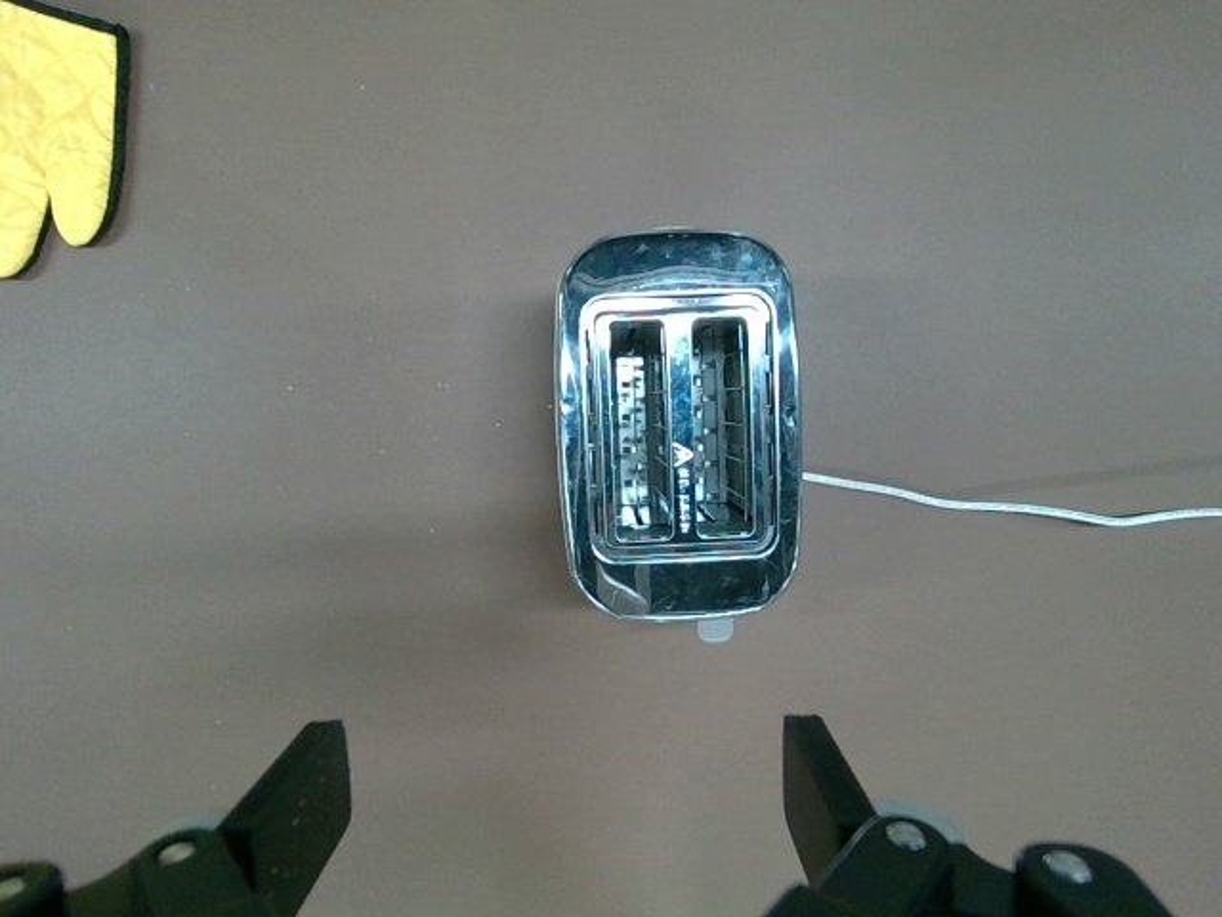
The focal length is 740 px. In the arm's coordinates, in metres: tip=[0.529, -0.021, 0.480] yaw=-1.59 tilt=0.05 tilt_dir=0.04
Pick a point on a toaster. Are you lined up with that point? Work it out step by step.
Toaster: pixel (671, 449)
Going straight down, the gripper lands at: (596, 524)
Gap right in the image ≈ 0.048 m
Gap up in the image ≈ 0.047 m
Image right, in the arm's axes = (cos(yaw), sin(yaw)) = (cos(-1.59), sin(-1.59)) = (-0.019, -1.000)
Image up, in the arm's axes = (-sin(yaw), cos(yaw)) = (1.000, -0.019)
Move = gap right · image right + gap up · image up = 0.048 · (-0.019, -1.000) + 0.047 · (1.000, -0.019) = (0.046, -0.049) m
Goal = tip + move = (0.529, -0.021) + (0.046, -0.049) = (0.575, -0.070) m
Distance to move = √(0.046² + (-0.049)²) = 0.067 m
Lined up (within 0.02 m)? 0.067 ≥ 0.02, so no
